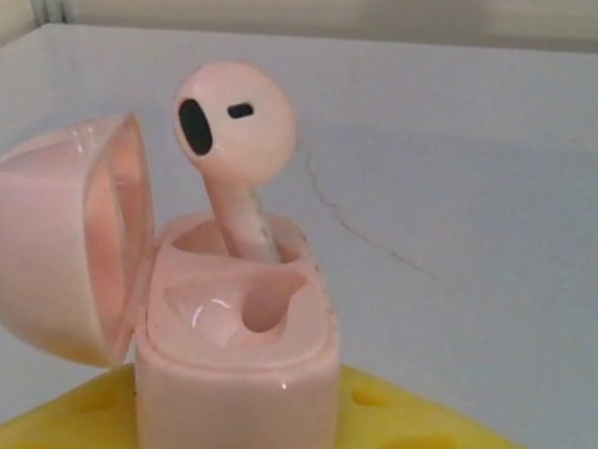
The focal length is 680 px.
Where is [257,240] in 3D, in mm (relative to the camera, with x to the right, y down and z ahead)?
(-5, 2, 79)

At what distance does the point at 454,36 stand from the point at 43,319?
0.63m

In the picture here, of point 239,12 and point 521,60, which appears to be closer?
point 521,60

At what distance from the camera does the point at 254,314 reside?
74 millimetres

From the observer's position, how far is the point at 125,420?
0.07 metres

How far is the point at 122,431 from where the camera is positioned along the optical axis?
7.2cm

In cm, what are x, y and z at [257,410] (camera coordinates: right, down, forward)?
(-0.4, 1.6, 6.0)

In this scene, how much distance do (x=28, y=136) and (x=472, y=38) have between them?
0.41 meters

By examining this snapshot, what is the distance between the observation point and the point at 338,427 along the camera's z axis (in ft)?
0.24

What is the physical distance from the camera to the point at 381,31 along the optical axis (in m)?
0.66

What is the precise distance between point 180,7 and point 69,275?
2.337 ft

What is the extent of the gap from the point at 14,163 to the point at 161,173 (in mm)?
370

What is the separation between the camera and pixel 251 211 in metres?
0.08

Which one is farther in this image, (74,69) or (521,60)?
(74,69)

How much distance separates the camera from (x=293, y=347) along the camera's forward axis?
0.207 feet

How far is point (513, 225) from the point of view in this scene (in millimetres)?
370

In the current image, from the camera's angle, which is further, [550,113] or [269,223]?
[550,113]

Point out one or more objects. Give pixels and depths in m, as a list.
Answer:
- pale pink charging case (235, 408): 0.059 m
